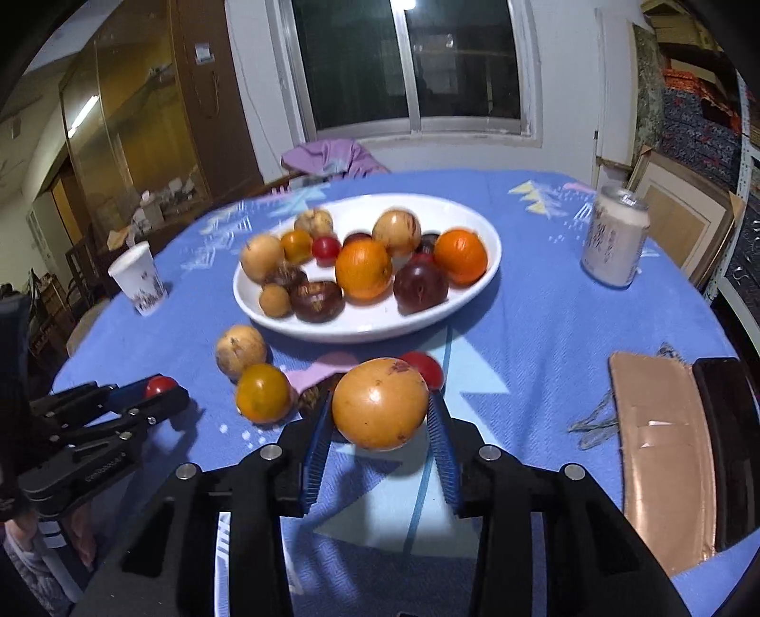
From the camera's view, which side of the yellow-brown round fruit at column 381, row 397 should I push, left or right, to slide it toward the drink can at column 618, row 228? Left
Which way should a wrist camera swing, left or right, to re-center its view from the paper cup at column 133, row 271 to the yellow-orange round fruit at column 362, row 264? Right
A vertical line sweeps across the photo from left to right. Which does it reach last, the drink can at column 618, row 228 or the paper cup at column 133, row 271? The drink can
Would it be a mistake to say the yellow-brown round fruit at column 381, row 397 is farther from the camera than the drink can at column 618, row 228? Yes
